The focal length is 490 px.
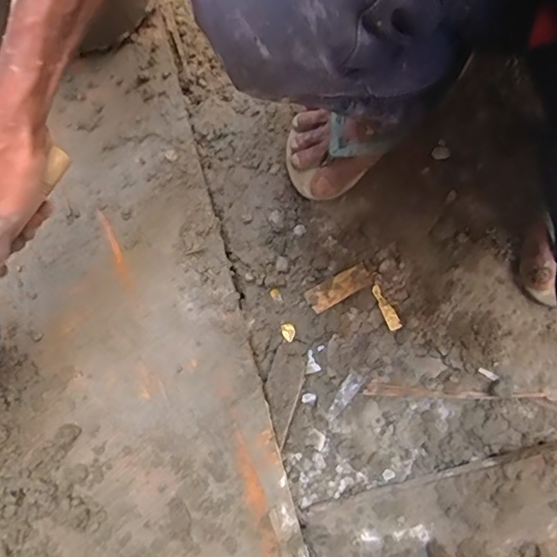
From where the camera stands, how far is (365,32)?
0.223 metres

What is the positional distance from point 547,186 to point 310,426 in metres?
0.408

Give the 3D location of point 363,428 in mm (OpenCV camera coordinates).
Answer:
(99, 175, 576)

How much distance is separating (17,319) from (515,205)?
605 millimetres

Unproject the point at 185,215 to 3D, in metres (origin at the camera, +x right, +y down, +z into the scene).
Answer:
(-0.109, -0.074, 0.576)

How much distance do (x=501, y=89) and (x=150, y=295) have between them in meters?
0.518

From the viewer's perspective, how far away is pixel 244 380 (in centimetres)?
54.1

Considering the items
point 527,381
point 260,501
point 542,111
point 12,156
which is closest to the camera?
point 12,156

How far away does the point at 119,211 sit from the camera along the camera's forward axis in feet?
1.909

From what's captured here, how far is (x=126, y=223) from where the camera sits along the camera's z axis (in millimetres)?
579

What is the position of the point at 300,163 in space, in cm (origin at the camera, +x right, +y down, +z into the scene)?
(2.6, -14.3, 61.3)

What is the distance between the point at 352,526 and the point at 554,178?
1.551 feet

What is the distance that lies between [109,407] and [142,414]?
0.121ft

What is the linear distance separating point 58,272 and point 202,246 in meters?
0.169

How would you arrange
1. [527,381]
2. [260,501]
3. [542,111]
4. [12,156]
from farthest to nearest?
[542,111] > [527,381] > [260,501] > [12,156]

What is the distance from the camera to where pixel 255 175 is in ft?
2.097

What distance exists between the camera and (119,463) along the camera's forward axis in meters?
0.526

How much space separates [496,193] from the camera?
0.617 meters

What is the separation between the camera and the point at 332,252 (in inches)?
24.18

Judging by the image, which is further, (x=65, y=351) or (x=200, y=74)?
(x=200, y=74)

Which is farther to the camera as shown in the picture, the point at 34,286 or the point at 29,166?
the point at 34,286

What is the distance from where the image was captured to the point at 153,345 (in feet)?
1.807
